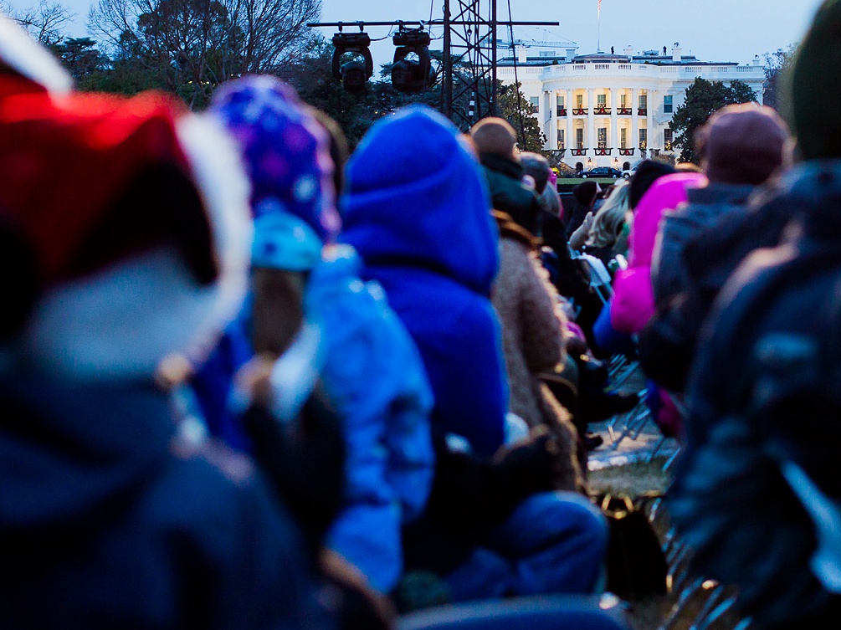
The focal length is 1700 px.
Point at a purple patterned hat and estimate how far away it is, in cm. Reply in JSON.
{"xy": [280, 152], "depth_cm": 272.5}
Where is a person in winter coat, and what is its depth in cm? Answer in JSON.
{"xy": [797, 325], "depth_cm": 240.2}
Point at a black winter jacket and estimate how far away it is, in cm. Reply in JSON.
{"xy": [823, 386], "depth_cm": 232.2}
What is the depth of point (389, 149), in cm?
322.2
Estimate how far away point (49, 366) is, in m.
1.85
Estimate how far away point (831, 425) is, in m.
2.33
